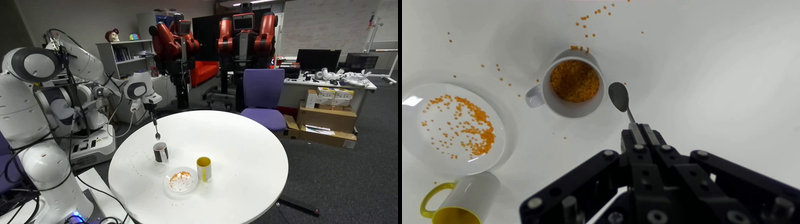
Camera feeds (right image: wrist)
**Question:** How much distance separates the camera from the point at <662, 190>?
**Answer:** 8.9 cm

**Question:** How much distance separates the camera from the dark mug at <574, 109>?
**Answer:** 36.4 cm

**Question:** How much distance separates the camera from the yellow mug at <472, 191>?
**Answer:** 41.6 cm

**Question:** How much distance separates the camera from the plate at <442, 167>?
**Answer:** 44.0 cm

